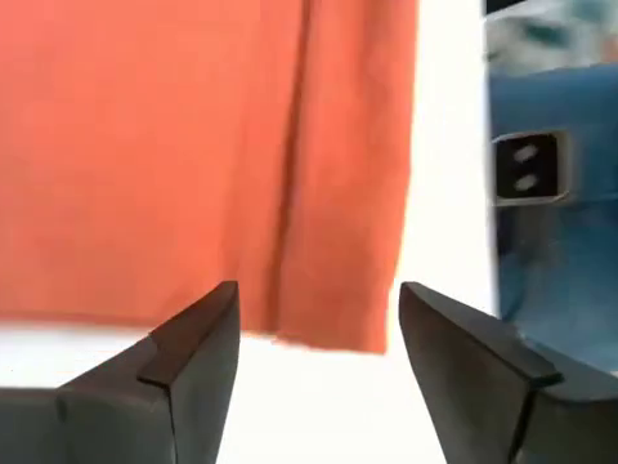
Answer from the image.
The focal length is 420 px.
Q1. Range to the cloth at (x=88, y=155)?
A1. 12.6 centimetres

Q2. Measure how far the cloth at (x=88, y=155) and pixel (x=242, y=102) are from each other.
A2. 6.3 centimetres

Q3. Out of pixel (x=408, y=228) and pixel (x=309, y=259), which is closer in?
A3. pixel (x=309, y=259)

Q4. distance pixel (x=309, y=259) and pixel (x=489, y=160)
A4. 17.5 centimetres

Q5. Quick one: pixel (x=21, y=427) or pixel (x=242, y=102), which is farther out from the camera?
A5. pixel (x=242, y=102)

